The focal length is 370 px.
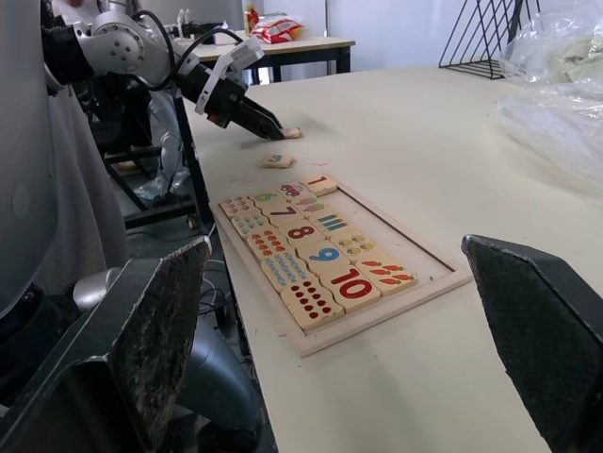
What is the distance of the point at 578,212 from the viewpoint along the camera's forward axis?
11.81 inches

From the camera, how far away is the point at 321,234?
0.289 meters

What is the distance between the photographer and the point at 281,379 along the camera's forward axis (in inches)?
7.34

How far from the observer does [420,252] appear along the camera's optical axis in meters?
0.267

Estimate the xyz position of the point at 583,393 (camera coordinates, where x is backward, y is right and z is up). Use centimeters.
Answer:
(-6.1, 4.8, -2.9)

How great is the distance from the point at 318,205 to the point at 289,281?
104 mm

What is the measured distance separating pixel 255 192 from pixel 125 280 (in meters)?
0.309

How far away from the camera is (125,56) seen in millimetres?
412

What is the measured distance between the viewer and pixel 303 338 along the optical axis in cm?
20.4

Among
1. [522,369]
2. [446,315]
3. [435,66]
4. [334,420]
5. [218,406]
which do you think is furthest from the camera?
[435,66]

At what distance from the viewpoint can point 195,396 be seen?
0.480 meters

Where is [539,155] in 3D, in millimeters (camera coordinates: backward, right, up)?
(-395, 263, 74)

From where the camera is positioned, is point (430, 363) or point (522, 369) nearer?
point (522, 369)

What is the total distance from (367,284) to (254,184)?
0.199 m

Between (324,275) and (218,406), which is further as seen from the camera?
(218,406)

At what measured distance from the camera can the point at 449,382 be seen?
178 millimetres

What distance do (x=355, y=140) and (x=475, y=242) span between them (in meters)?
0.407

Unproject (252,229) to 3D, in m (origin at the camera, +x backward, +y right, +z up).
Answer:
(-0.301, -0.039, -0.006)

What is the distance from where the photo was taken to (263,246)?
27.9 centimetres

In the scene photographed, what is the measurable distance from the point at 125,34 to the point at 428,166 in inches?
14.29

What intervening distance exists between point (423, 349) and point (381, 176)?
0.222 metres

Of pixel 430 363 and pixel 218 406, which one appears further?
pixel 218 406

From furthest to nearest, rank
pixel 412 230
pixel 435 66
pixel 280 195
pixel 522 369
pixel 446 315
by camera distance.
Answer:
pixel 435 66, pixel 280 195, pixel 412 230, pixel 446 315, pixel 522 369
